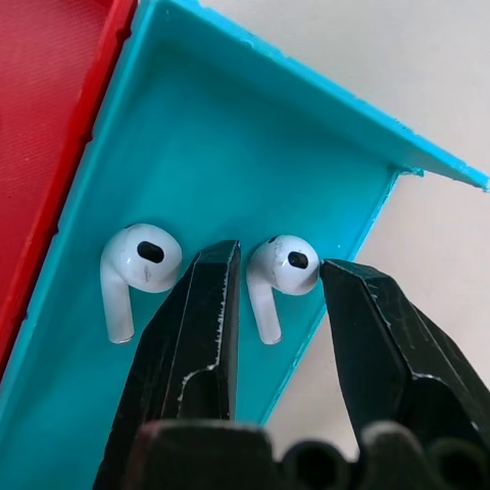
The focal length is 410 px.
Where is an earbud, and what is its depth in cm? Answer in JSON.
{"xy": [141, 257], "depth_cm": 8.6}
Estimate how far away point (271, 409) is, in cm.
12.2
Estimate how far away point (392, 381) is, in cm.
6.4
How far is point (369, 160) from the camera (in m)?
0.109
